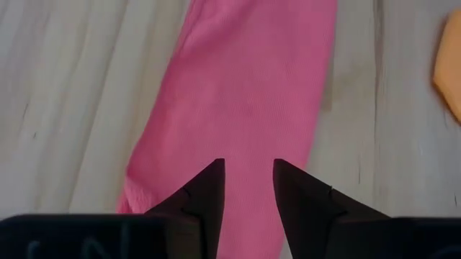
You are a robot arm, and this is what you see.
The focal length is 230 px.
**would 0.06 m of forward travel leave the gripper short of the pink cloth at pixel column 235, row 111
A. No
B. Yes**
B. Yes

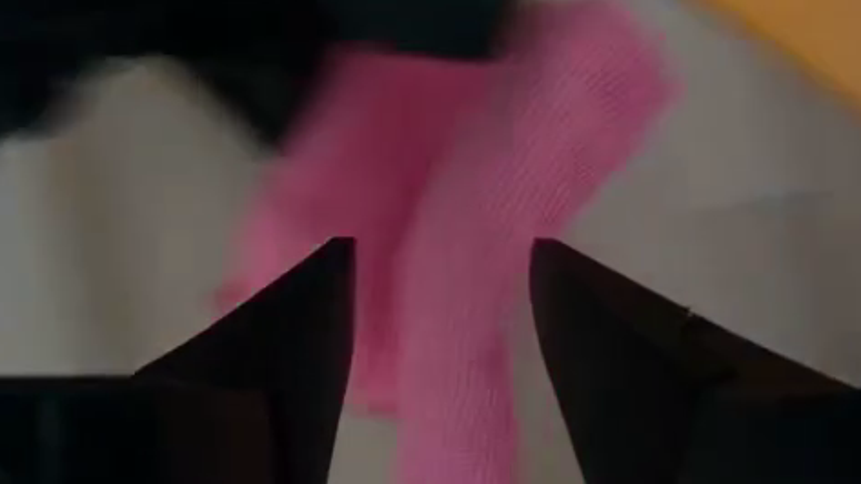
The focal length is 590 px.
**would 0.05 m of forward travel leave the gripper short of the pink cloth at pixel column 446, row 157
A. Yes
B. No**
A. Yes

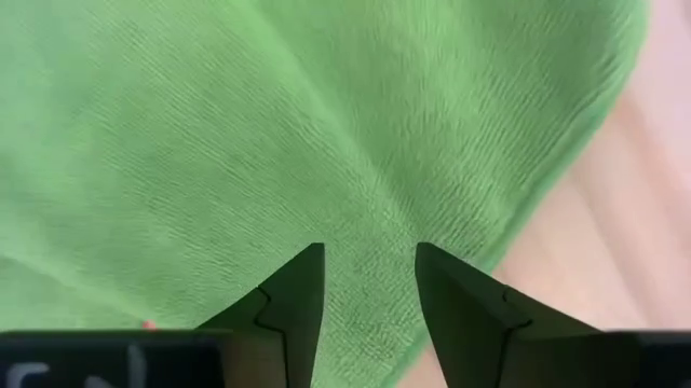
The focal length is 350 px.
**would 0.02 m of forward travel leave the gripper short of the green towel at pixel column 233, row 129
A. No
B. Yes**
B. Yes

